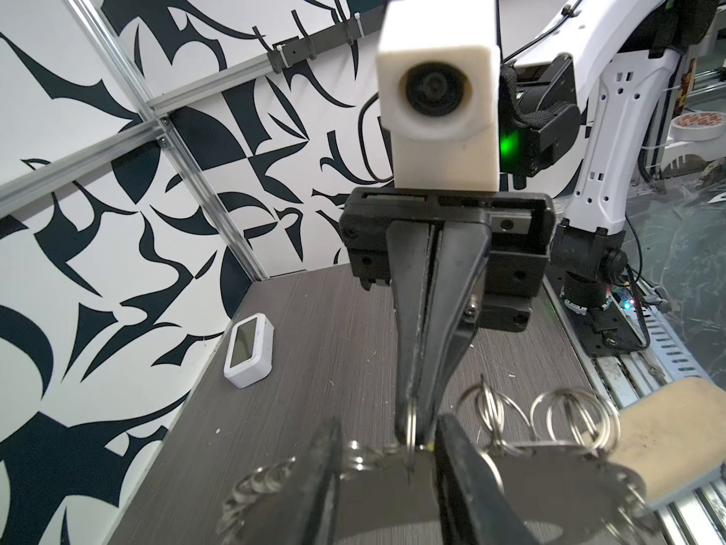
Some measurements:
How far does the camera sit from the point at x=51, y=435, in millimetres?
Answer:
roughly 486 millimetres
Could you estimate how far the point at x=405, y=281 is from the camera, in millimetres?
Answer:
roughly 122 millimetres
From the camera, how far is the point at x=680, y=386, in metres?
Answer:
roughly 0.315 metres
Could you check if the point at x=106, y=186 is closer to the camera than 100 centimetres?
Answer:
yes
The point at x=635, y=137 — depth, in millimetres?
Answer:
roughly 329 millimetres
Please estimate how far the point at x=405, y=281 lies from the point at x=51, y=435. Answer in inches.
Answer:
roughly 24.7 inches
